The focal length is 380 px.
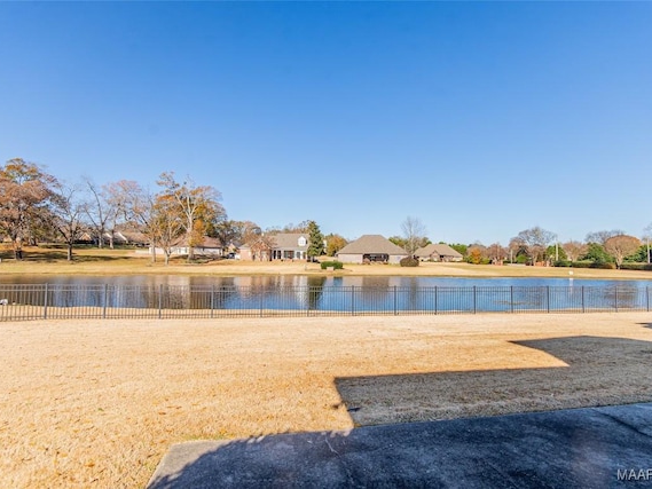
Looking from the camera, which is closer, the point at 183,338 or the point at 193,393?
the point at 193,393

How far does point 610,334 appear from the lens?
11461 millimetres

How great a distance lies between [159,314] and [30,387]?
921 cm

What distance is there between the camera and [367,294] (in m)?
28.0

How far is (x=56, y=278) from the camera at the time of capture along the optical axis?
3591cm

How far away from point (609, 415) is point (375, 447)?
338 centimetres

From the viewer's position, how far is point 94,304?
2173 centimetres

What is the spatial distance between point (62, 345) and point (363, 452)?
8612 millimetres

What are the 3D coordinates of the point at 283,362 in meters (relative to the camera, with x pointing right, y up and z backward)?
(-0.89, -2.48, -7.96)

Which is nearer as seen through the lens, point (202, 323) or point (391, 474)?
point (391, 474)

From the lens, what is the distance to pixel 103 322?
13195 millimetres

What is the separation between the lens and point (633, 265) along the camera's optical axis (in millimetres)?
67320

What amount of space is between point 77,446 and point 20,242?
64.4 metres

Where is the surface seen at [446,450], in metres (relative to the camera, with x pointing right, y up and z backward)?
(1.30, -2.23, -4.10)

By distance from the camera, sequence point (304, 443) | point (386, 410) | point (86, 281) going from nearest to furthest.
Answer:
1. point (304, 443)
2. point (386, 410)
3. point (86, 281)

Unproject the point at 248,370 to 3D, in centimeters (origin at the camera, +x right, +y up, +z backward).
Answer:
(-151, -245, -733)

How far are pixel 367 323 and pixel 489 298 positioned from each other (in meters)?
15.1

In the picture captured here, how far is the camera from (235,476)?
11.7 feet

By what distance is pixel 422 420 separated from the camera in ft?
16.3

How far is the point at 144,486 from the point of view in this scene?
3541 mm

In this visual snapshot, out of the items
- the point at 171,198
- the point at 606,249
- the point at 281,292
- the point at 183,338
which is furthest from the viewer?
the point at 606,249

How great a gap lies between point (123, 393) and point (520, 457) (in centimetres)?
560
